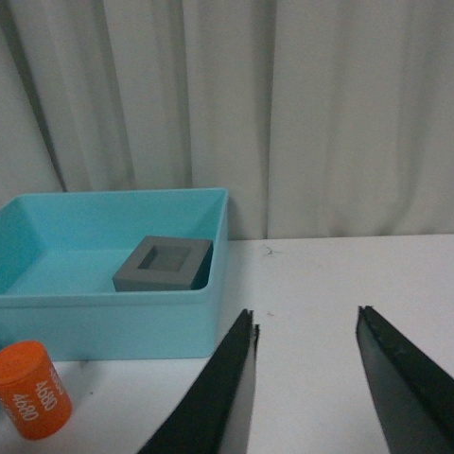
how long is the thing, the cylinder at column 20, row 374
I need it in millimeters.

approximately 91 millimeters

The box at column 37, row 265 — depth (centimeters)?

approximately 57.8 centimeters

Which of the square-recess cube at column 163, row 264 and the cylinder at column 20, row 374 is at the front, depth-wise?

the cylinder

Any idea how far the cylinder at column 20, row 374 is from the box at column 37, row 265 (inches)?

approximately 12.3 inches

